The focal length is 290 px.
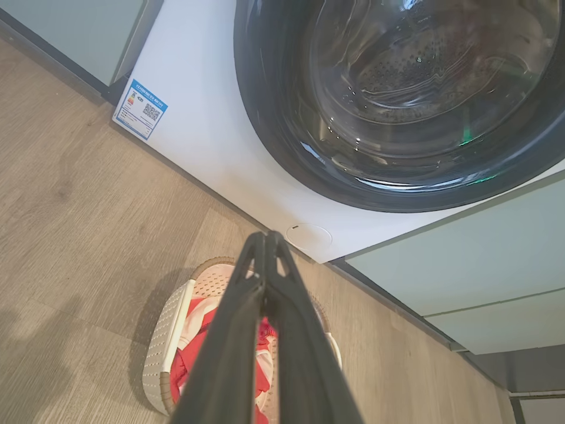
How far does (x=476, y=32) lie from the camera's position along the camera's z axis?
34.3cm

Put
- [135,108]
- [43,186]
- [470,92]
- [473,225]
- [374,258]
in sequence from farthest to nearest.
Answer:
[374,258] → [473,225] → [135,108] → [43,186] → [470,92]

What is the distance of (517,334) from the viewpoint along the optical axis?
979 mm

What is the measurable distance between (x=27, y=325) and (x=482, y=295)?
100.8cm

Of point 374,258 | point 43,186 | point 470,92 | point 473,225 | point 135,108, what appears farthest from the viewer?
point 374,258

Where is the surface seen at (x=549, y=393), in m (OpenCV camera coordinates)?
(1.236, 0.841, 1.311)

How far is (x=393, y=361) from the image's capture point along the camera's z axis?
0.90 metres

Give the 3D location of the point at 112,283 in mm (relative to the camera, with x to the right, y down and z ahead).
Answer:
(-275, 116, 458)

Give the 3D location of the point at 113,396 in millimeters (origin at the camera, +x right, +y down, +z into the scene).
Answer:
(-240, 262, 400)

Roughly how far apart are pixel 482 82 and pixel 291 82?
0.26 m

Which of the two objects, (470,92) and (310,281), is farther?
(310,281)

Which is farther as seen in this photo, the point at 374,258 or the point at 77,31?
the point at 374,258

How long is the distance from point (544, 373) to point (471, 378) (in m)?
0.29

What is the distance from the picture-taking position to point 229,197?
25.68 inches

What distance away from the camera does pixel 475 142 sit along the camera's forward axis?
427 mm

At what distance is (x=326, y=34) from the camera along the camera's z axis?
0.38 m

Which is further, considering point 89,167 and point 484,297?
point 484,297

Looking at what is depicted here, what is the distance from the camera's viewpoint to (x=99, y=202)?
498mm

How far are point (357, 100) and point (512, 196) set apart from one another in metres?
0.35

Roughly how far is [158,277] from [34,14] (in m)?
0.48

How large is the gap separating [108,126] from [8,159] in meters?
0.18

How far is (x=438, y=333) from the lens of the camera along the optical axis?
45.16 inches

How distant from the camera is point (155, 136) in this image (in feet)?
1.82
